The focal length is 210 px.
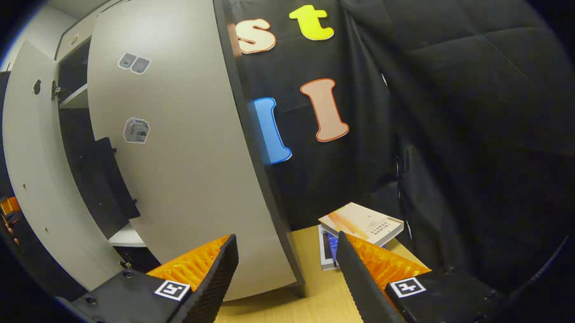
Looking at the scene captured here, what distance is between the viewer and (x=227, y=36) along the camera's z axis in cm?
25.9

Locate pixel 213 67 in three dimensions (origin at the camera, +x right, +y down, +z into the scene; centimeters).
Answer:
(-11.3, -16.2, 26.6)

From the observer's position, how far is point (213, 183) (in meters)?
0.303

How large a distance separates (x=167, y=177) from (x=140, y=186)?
2.29 inches

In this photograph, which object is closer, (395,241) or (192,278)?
(192,278)

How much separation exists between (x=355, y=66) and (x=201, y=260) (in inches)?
39.88

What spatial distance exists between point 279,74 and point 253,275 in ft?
2.619

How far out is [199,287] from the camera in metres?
0.074

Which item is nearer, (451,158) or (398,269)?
(398,269)

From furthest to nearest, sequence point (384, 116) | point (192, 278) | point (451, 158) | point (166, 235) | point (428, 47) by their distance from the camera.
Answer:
point (384, 116) > point (451, 158) > point (428, 47) > point (166, 235) > point (192, 278)

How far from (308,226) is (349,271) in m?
0.799

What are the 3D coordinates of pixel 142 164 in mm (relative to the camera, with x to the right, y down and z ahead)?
(-233, 8, 266)

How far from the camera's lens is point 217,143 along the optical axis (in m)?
0.293

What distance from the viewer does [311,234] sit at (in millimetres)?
749

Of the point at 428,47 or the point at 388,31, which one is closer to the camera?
the point at 428,47

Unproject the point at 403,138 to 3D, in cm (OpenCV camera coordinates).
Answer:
(52.5, -11.1, 81.0)

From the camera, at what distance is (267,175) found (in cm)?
33.9

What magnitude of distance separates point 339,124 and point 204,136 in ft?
2.245

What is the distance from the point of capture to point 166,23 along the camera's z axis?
0.727 ft

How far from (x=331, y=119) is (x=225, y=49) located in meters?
0.644

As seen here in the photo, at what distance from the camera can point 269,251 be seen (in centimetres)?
35.2

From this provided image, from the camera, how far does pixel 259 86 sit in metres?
0.756

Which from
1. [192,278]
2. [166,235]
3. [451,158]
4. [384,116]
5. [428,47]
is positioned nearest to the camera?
[192,278]
